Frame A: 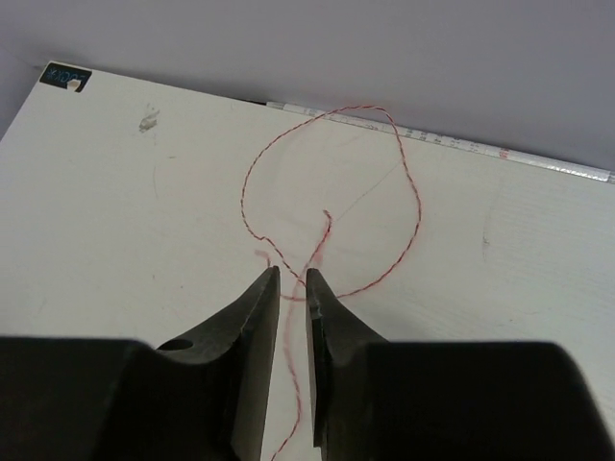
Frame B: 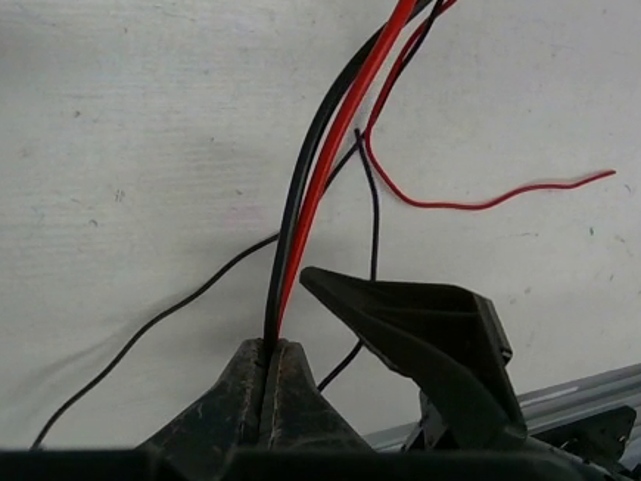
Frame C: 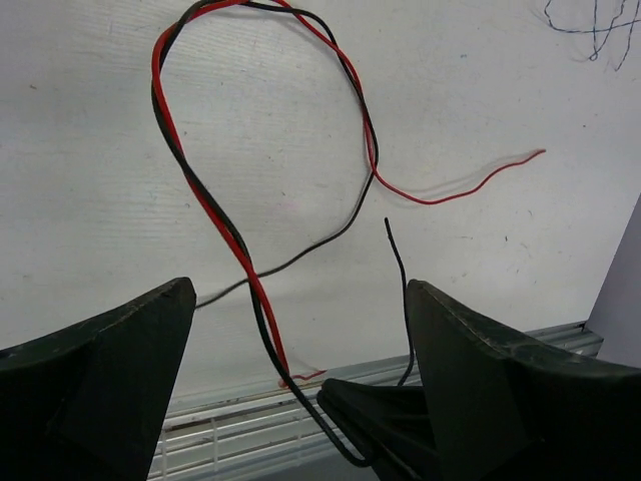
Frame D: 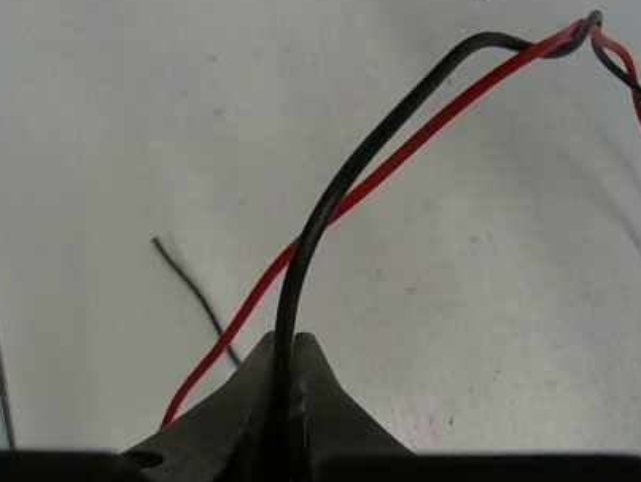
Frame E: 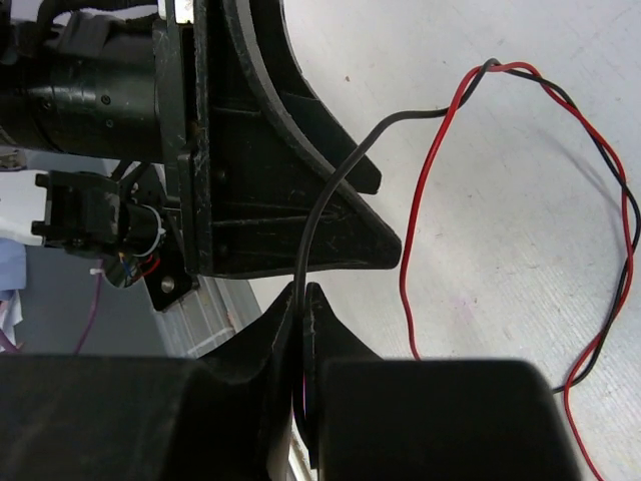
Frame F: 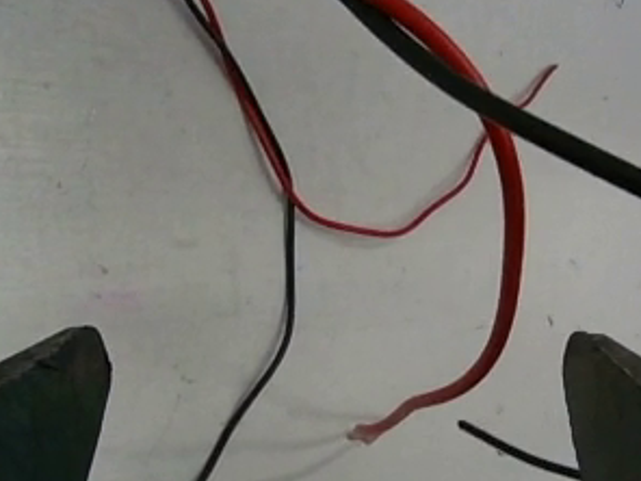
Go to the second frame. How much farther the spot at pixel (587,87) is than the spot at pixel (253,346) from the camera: 29.3cm.
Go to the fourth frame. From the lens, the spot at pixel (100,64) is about 35.3cm away.
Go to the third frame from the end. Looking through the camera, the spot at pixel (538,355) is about 30.9cm away.
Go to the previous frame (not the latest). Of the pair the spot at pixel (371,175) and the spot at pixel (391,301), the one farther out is the spot at pixel (391,301).
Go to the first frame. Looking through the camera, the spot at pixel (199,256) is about 35.3cm away.
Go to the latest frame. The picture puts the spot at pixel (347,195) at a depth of 40.1cm.
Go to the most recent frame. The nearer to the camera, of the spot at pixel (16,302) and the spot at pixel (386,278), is the spot at pixel (16,302).
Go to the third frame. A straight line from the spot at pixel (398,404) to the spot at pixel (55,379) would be 17.9cm long.
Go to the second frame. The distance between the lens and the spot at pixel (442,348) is 23.9cm.
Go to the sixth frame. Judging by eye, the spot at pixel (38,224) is 29.5cm from the camera.
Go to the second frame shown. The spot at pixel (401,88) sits 35.9cm from the camera.
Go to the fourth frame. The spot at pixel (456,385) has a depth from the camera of 30.2cm.
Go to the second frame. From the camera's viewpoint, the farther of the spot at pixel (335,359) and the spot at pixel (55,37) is the spot at pixel (335,359).
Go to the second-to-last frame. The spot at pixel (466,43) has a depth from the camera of 37.8cm.
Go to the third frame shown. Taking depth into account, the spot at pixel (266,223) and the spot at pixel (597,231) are 51.6cm apart.
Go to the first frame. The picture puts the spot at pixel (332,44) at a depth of 26.4cm.
